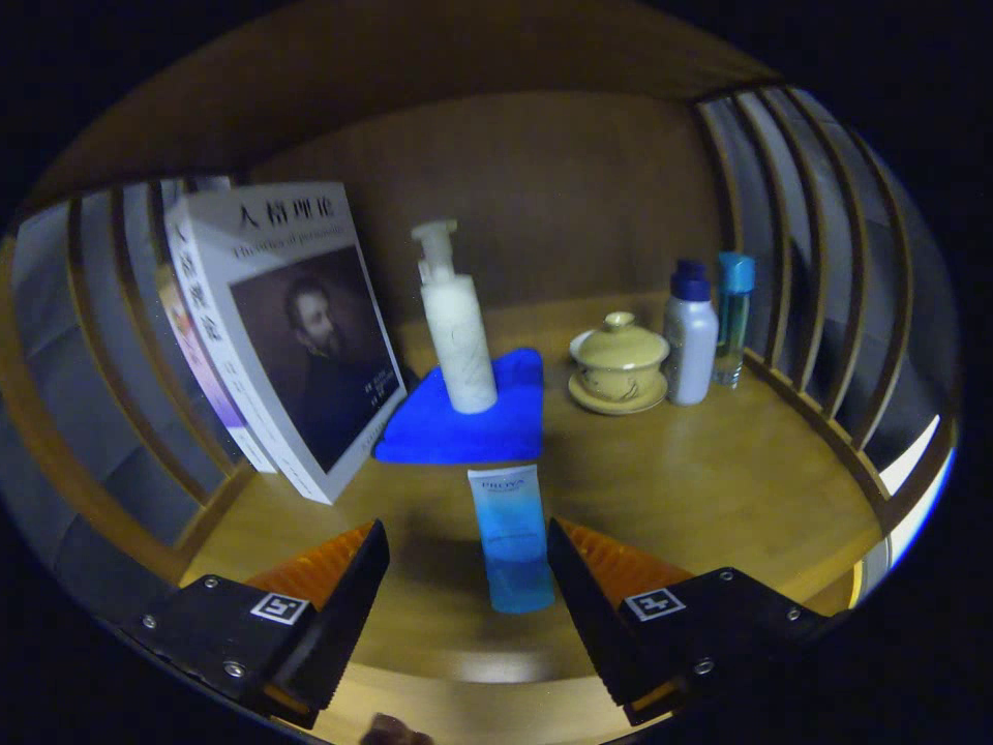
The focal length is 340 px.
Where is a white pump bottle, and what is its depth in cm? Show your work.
Position in the image: (447, 288)
Edges: (428, 323), (479, 310)
Size in pixels = √((479 − 428)² + (323 − 310)²) = 53 px
True size ≈ 4.0 cm
Distance from the camera = focal length × true size / size in pixels = 340 × 4.0 / 53 = 25.7 cm
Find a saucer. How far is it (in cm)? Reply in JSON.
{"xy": [607, 407], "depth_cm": 25.9}
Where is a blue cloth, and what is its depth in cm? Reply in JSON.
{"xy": [433, 436], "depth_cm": 26.5}
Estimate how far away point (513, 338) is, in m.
0.368
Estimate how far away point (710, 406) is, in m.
0.244
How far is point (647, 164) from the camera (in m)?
0.230
